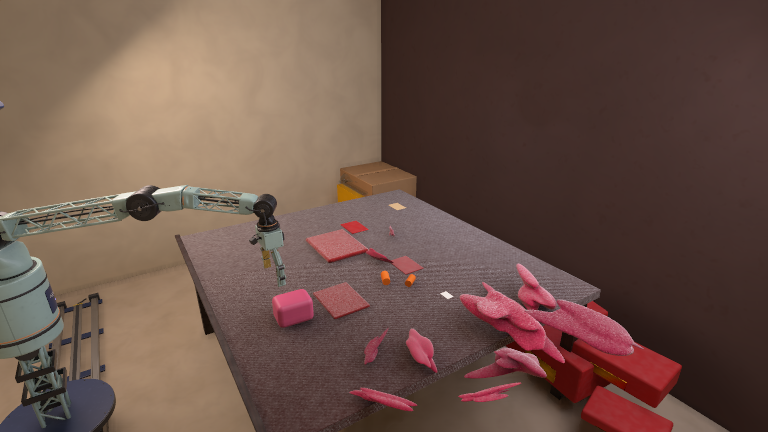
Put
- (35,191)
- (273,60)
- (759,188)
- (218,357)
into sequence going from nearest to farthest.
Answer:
(759,188) → (218,357) → (35,191) → (273,60)

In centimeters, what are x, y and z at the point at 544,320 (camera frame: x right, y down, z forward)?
(68.3, 44.5, 180.1)

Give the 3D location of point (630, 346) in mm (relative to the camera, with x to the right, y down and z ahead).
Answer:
(988, 523, 1696)

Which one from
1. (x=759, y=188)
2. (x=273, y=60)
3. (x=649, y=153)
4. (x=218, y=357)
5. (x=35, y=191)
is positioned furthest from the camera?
(x=273, y=60)

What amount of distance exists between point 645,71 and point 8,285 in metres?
3.190

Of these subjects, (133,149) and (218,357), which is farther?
(133,149)

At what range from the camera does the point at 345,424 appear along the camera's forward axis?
1.510 m

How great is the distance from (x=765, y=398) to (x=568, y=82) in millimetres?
2016

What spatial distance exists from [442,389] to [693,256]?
1601mm

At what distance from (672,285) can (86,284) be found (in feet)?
14.386

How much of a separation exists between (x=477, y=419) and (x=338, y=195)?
280.3 cm

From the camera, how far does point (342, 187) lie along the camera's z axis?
4500mm

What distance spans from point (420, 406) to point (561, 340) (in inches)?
35.48

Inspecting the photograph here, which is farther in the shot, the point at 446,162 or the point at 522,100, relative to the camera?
the point at 446,162

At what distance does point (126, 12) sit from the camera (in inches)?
124.76

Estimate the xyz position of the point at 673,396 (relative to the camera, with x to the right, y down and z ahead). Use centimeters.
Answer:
(174.9, 109.0, 255.5)

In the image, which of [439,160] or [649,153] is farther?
[439,160]

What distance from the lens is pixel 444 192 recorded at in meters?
4.006

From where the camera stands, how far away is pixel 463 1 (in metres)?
3.308

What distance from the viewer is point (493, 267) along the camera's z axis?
2.471 meters

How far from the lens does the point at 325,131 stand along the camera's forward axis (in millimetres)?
4364

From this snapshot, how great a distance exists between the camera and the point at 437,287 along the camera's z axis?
7.459 ft

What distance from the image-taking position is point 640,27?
7.496ft
